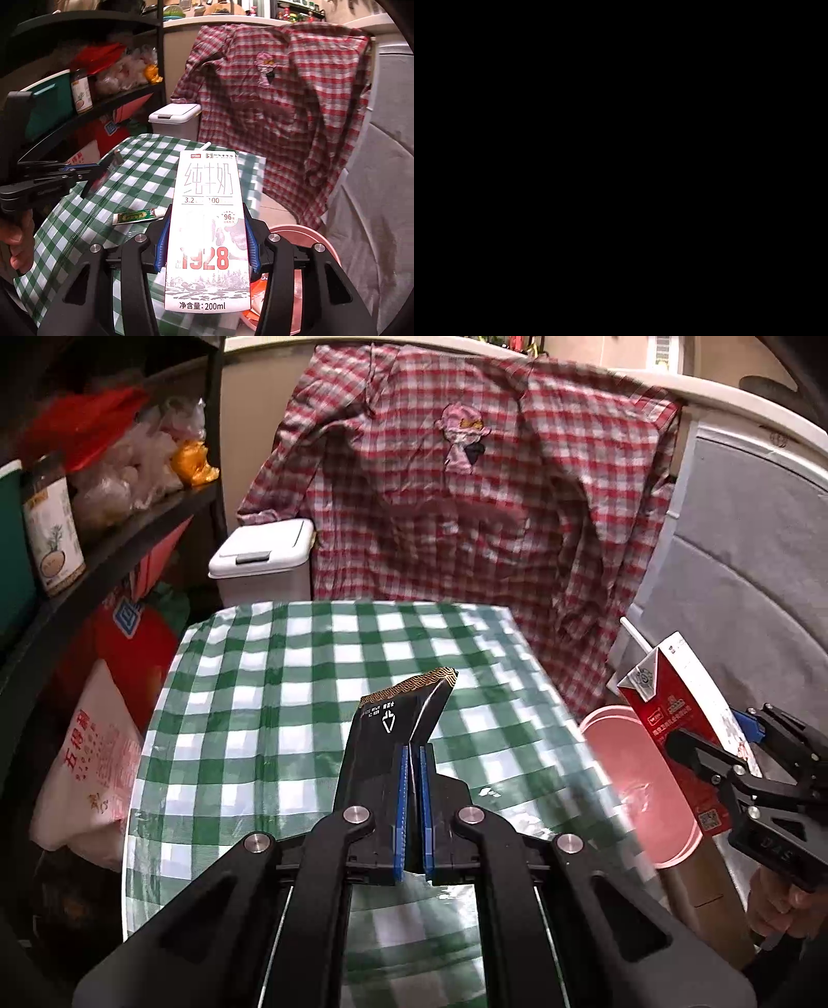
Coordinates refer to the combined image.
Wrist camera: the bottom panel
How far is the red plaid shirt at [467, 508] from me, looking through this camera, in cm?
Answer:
58.7 cm
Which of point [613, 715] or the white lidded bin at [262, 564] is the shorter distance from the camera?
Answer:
point [613, 715]
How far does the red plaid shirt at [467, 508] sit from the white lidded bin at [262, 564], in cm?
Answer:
41.4 cm
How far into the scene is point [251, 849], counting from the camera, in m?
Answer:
0.061 m
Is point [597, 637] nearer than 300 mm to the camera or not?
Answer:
nope
